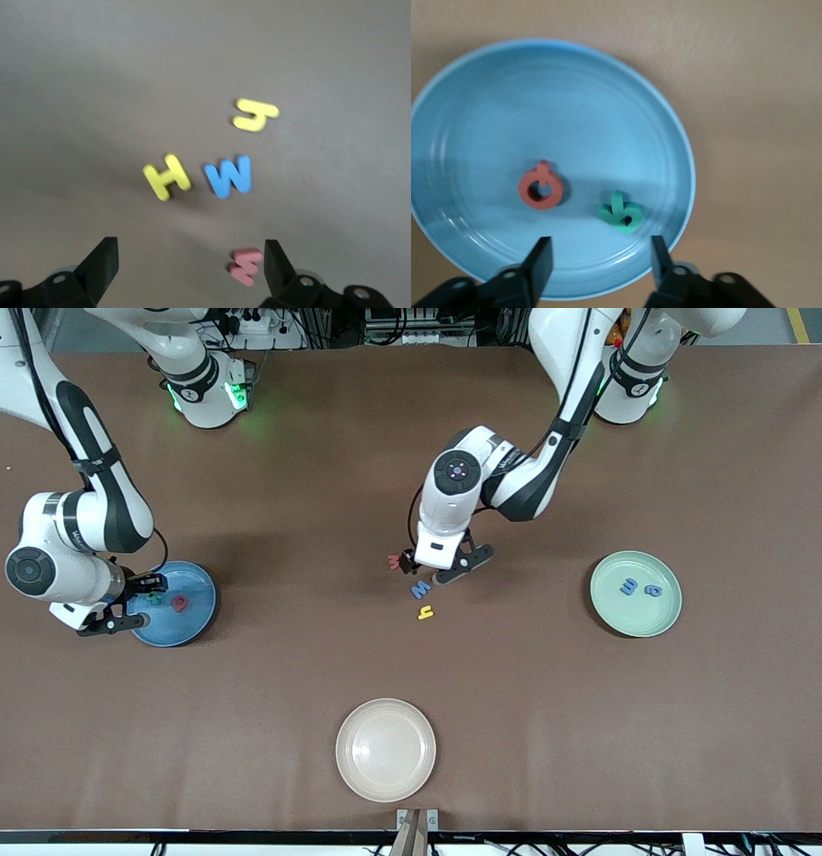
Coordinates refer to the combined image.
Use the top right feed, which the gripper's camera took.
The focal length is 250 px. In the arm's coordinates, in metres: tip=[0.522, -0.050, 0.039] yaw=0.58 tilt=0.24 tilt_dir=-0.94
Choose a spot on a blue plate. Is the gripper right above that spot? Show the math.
Blue plate: pixel (469, 83)
Going straight down, the gripper lands at: (602, 217)
Gap right in the image ≈ -0.078 m
Gap up in the image ≈ 0.102 m
Image right, in the arm's axes = (cos(yaw), sin(yaw)) = (cos(0.58), sin(0.58)) = (0.836, 0.548)
Image up, in the arm's axes = (-sin(yaw), cos(yaw)) = (-0.548, 0.836)
Move = gap right * image right + gap up * image up = -0.078 * (0.836, 0.548) + 0.102 * (-0.548, 0.836) = (-0.121, 0.043) m
New position = tip + move = (0.522, -0.050) + (-0.121, 0.043) = (0.401, -0.007) m
Length of the move = sqrt((-0.121)^2 + 0.043^2) = 0.128 m
Lined up (within 0.02 m)? 0.128 >= 0.02, so no
